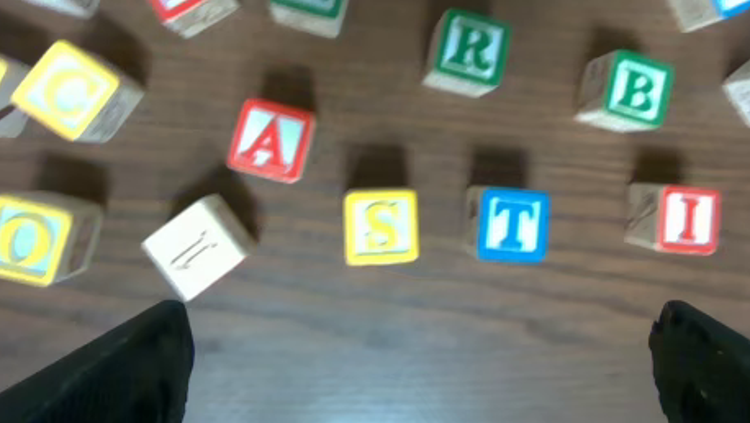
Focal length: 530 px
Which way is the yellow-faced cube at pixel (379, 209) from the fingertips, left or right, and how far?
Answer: 1.6 centimeters to the left
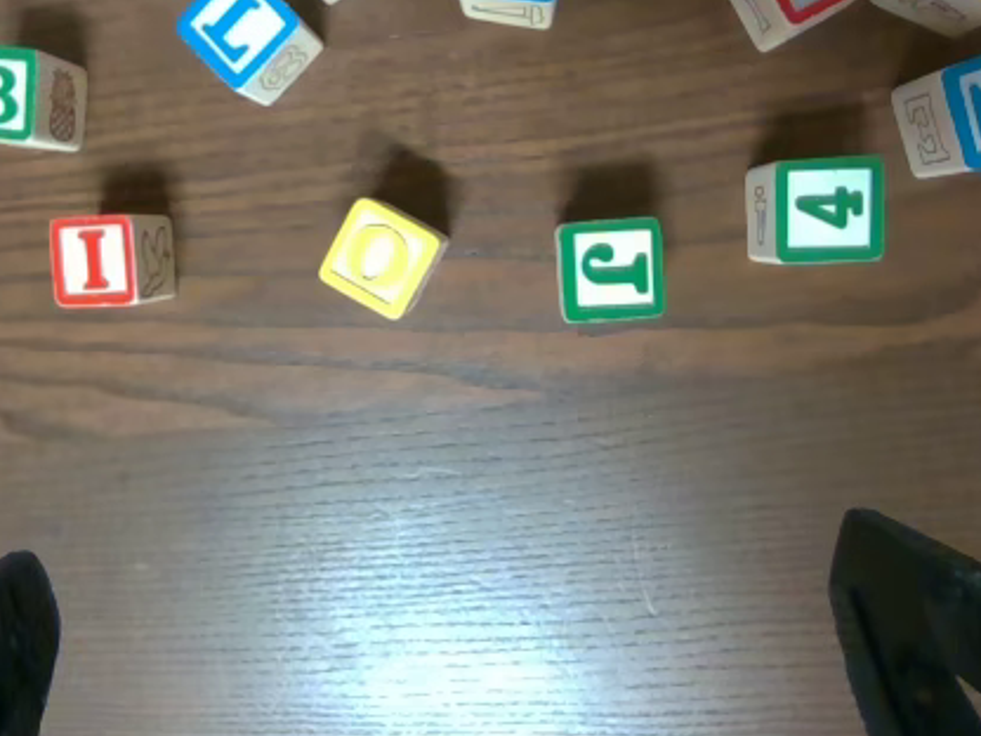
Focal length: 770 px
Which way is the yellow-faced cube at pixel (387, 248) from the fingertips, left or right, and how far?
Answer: 1.1 centimeters to the left
